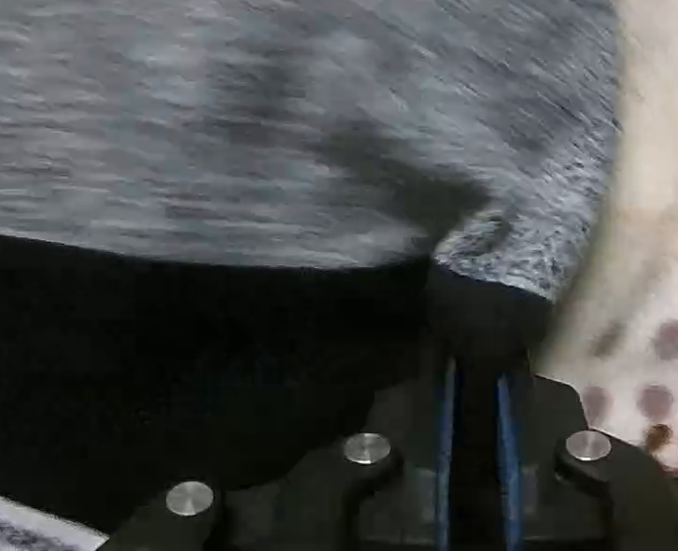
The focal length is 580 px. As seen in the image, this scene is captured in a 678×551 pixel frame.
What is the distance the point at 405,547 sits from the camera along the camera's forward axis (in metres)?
0.071

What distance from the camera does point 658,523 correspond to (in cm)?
6.1

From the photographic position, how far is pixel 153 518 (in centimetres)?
7.5

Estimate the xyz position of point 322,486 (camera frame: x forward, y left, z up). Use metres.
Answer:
(0.077, 0.003, -0.030)

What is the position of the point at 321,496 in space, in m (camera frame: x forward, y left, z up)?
(0.076, 0.003, -0.030)

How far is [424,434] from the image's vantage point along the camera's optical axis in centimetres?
8.7

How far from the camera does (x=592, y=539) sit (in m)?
0.066

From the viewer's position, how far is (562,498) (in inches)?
2.87

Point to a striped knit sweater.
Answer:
(166, 36)

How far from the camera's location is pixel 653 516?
6.2 centimetres

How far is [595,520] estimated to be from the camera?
6.8cm
